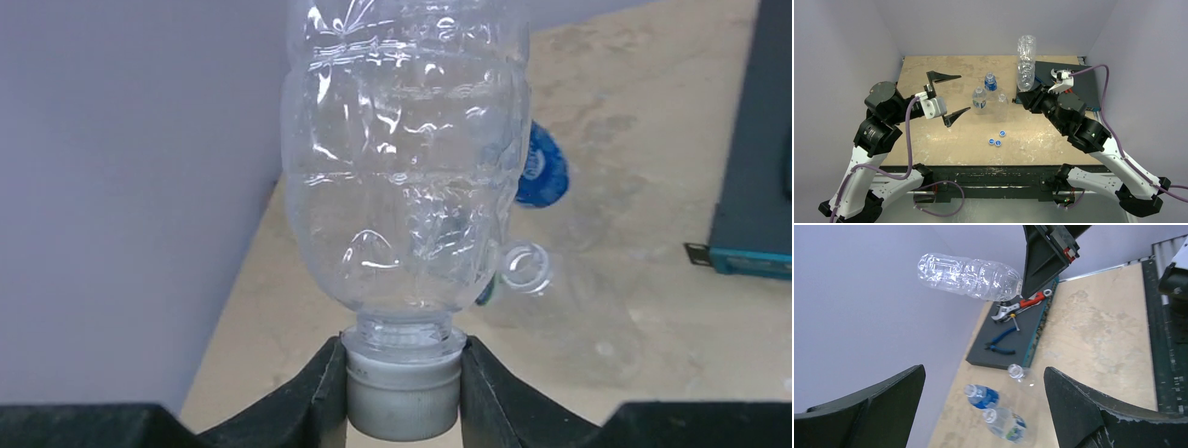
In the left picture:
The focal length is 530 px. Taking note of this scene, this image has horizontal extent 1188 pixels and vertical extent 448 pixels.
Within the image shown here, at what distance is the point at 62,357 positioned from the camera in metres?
0.709

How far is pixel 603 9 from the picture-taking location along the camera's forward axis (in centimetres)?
67.2

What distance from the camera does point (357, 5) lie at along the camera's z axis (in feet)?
0.354

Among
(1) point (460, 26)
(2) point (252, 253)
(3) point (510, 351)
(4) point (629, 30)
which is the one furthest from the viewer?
(2) point (252, 253)

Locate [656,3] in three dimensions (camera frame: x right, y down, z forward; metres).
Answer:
(0.321, -0.271, 0.629)

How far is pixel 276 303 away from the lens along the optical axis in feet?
2.555

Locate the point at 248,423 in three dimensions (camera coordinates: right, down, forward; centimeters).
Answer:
(-2.2, 3.0, 8.1)

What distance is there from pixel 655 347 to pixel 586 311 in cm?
7.1

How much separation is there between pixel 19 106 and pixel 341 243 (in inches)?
29.17

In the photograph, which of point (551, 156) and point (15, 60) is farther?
point (15, 60)

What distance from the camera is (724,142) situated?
498mm

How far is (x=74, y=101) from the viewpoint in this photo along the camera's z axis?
0.719m

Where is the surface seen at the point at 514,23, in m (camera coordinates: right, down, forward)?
(0.026, -0.043, 0.112)

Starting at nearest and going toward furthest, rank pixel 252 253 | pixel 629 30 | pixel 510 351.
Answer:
pixel 510 351, pixel 629 30, pixel 252 253

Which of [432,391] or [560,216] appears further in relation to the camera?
[560,216]

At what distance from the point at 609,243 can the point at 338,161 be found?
468mm

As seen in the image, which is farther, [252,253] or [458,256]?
[252,253]

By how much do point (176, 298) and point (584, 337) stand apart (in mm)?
617

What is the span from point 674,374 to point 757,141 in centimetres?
21.2

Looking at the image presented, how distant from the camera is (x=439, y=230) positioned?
0.361 ft

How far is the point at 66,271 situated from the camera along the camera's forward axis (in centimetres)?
71.2

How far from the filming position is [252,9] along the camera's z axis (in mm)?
877

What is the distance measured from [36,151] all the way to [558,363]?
26.93 inches
